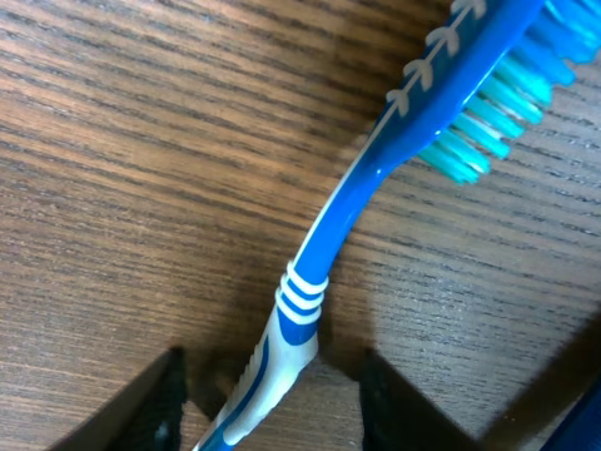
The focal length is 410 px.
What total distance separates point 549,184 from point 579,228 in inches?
0.52

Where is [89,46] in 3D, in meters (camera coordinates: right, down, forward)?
(-0.032, -0.027, 0.060)

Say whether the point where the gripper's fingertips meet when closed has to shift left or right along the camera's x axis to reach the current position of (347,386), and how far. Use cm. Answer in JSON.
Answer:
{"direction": "right", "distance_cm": 1.9}

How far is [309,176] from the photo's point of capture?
72mm

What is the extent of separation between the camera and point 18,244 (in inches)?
3.02

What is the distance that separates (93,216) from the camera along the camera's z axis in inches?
2.92

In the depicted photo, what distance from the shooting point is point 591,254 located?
0.085 m

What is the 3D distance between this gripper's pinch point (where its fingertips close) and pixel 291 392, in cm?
1.3

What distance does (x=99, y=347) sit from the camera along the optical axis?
0.301 ft

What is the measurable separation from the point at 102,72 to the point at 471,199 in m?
0.067

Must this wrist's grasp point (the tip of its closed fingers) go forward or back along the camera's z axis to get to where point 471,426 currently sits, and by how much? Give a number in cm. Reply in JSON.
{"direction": "forward", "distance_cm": 1.9}

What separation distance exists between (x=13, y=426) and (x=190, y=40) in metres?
0.114

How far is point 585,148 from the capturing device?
0.073 metres

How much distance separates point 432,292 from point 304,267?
3.1 cm

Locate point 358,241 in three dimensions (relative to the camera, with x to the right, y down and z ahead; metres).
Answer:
(0.011, 0.003, 0.080)

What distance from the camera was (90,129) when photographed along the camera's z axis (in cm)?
6.6

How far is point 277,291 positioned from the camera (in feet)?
0.268

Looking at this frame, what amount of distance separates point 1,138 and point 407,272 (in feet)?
0.259

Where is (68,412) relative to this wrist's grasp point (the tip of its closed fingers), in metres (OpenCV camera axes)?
(-0.055, 0.016, 0.009)

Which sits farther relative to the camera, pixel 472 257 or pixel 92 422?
pixel 472 257

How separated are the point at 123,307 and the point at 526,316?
0.089 meters

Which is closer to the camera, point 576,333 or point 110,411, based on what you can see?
point 110,411

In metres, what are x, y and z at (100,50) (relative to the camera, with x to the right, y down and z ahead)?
(-0.030, -0.027, 0.060)

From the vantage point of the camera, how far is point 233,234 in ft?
0.255
